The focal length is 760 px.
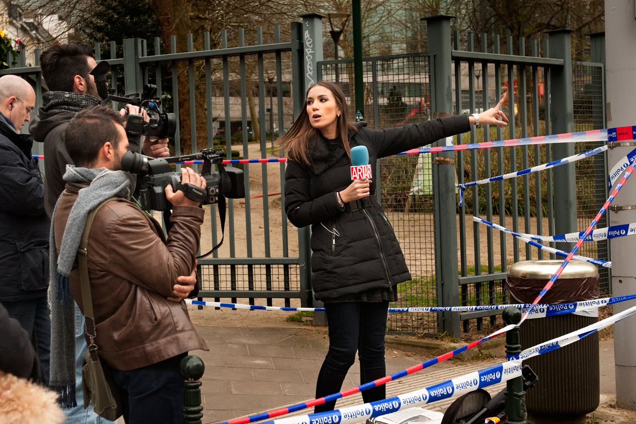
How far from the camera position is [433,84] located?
6.19m

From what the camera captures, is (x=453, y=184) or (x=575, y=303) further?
(x=453, y=184)

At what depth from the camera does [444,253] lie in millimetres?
6323

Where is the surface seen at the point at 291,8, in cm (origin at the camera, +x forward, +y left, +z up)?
(1593, 57, 430)

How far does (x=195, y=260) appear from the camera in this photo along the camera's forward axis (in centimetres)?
288

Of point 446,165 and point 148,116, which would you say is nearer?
point 148,116

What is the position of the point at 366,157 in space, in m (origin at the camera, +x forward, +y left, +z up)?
(3.95, -0.25, 0.29)

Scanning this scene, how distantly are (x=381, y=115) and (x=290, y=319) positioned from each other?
2.12m

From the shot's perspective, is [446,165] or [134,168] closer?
[134,168]

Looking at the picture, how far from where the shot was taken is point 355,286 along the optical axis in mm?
3937

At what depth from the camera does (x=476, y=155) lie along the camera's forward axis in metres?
7.83

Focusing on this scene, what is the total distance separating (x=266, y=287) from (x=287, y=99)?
24.6 meters

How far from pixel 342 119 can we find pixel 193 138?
3.01m

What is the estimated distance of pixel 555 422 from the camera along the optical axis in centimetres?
466

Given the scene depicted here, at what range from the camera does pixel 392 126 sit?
6.42 meters

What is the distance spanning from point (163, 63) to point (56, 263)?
5.12m

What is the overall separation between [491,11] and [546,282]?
2002 centimetres

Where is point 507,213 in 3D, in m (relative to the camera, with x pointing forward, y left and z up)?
(12.42, -3.07, -0.02)

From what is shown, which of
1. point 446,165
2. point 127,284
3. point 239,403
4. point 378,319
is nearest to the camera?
point 127,284

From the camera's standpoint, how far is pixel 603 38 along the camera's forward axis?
7540 millimetres

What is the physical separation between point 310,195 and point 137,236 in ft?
5.31

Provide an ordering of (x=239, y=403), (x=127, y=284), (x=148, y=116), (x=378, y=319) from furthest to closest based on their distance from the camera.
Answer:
1. (x=239, y=403)
2. (x=378, y=319)
3. (x=148, y=116)
4. (x=127, y=284)

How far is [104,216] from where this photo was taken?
274 centimetres
